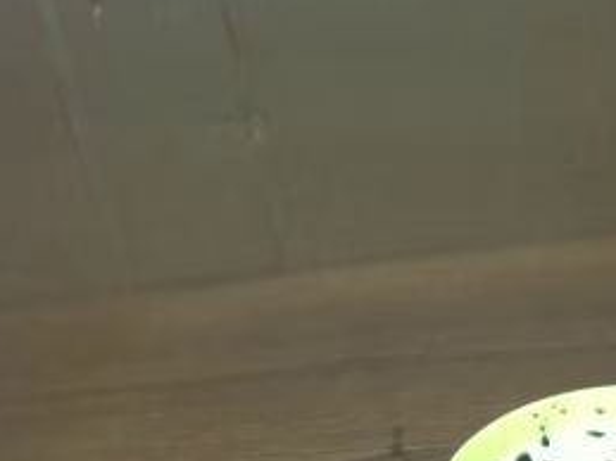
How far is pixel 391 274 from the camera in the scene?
2.005 feet

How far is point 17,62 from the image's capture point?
0.64 meters

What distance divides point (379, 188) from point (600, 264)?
18.3 centimetres

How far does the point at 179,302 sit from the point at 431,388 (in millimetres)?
266

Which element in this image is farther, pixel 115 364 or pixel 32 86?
pixel 32 86

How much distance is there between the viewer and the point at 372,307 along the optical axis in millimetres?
565

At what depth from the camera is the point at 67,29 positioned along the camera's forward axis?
623 mm

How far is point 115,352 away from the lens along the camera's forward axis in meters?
0.59

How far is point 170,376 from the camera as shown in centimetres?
53.3

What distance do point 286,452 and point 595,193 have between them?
0.33 m

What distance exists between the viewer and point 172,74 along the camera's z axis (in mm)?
620

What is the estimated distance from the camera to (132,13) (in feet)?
2.00

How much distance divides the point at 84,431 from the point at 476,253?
320mm

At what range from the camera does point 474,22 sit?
0.56m

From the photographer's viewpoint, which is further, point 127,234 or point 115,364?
point 127,234

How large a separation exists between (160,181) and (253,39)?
5.64 inches

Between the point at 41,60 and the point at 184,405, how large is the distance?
307mm

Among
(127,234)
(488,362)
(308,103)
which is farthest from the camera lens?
(127,234)

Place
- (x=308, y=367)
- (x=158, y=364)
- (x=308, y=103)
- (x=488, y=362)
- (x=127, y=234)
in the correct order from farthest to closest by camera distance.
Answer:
(x=127, y=234) > (x=308, y=103) > (x=158, y=364) > (x=308, y=367) > (x=488, y=362)

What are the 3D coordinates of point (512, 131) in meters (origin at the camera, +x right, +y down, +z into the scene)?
(0.157, -0.075, 0.583)

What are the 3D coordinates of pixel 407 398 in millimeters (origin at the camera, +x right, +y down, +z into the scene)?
(59, 99, 446)

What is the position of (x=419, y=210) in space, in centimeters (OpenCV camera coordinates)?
(9.1, -1.6, 62.2)

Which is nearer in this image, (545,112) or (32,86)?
(545,112)
